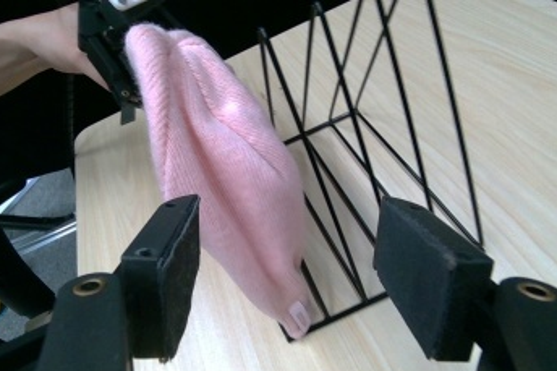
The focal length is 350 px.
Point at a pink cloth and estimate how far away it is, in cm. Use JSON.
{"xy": [222, 157], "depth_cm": 16.6}
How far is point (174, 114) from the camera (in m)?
0.15
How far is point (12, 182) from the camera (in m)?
0.43
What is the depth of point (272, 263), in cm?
20.0
